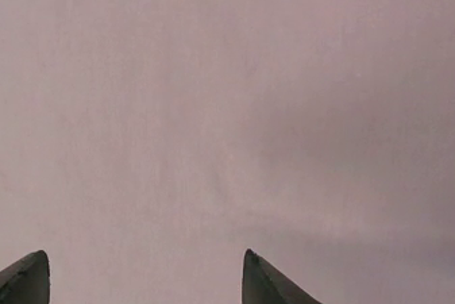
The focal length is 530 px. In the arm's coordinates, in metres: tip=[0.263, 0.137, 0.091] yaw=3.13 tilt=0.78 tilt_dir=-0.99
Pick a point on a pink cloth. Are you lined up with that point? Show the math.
Pink cloth: at (323, 74)
Going straight down, the gripper lands at: (245, 202)
Gap right in the picture ≈ 0.028 m
Gap up in the picture ≈ 0.050 m
Picture right, in the arm's axes = (cos(yaw), sin(yaw)) = (cos(3.13), sin(3.13)) = (-1.000, 0.012)
Picture up, in the arm's axes = (-sin(yaw), cos(yaw)) = (-0.012, -1.000)
Move = gap right * picture right + gap up * picture up = 0.028 * (-1.000, 0.012) + 0.050 * (-0.012, -1.000) = (-0.029, -0.050) m
New position = tip + move = (0.263, 0.137) + (-0.029, -0.050) = (0.234, 0.087) m
Length of the move = sqrt((-0.029)^2 + (-0.050)^2) = 0.058 m
Lined up (within 0.02 m)? 0.058 >= 0.02, so no
